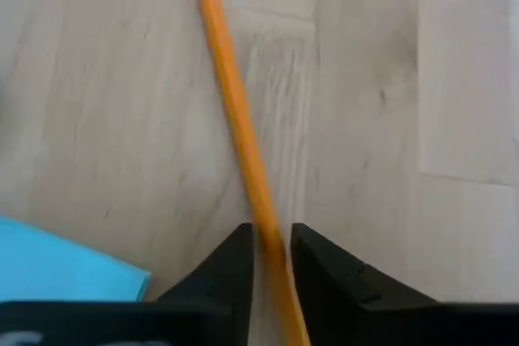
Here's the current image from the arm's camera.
lateral correction for the orange pencil at (244,158): left 1 centimeter
gripper advance to level with the orange pencil at (244,158): 1 centimeter
Image up/down needed from the tool axis for the orange pencil at (244,158): up
